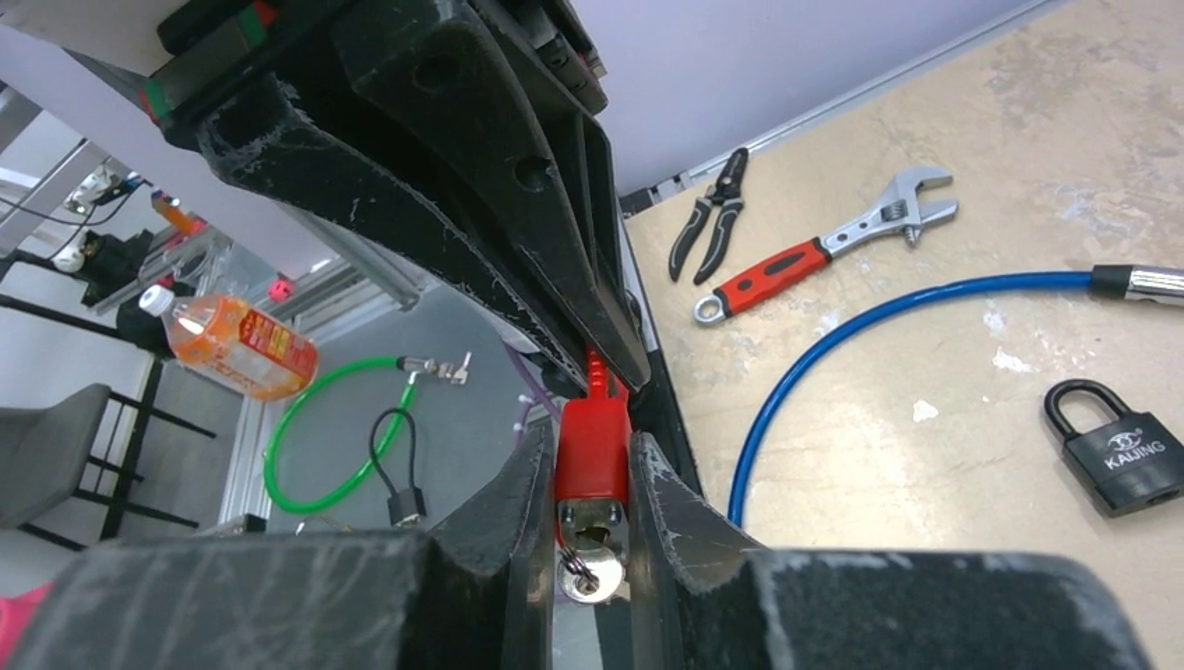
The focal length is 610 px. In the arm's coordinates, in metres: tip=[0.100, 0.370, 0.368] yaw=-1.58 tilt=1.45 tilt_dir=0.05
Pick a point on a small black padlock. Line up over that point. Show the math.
Small black padlock: pixel (1124, 459)
Spot straight below the gripper: (595, 450)
Offset right in the picture ≈ 0.199 m
Offset up in the picture ≈ 0.090 m
Picture right, in the arm's axes = (cos(yaw), sin(yaw)) = (cos(-1.58), sin(-1.58)) = (-0.009, -1.000)
Picture up, in the arm's axes = (-sin(yaw), cos(yaw)) = (1.000, -0.009)
Move = offset right × picture right + offset up × picture up = 0.199 × (-0.009, -1.000) + 0.090 × (1.000, -0.009) = (0.088, -0.200) m
Goal = tip + move = (0.100, 0.370) + (0.088, -0.200) = (0.188, 0.170) m
Length of the move = √(0.088² + (-0.200)²) = 0.219 m
Lined up already (within 0.02 m)? 0.219 ≥ 0.02, so no
